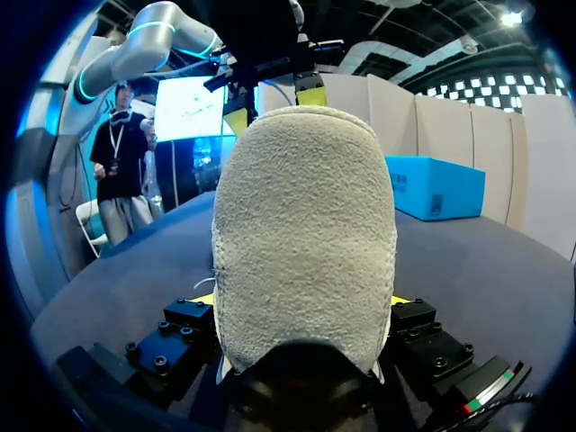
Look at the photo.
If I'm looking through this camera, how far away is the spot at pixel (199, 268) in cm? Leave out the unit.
19.6
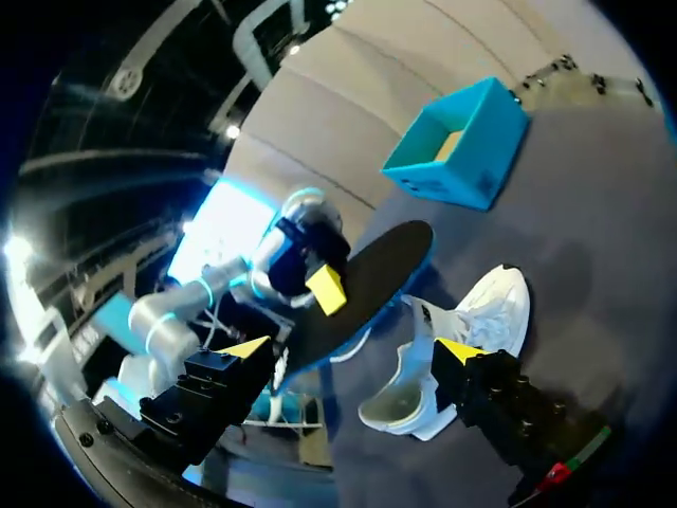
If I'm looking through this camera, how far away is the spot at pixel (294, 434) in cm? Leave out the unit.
185.2
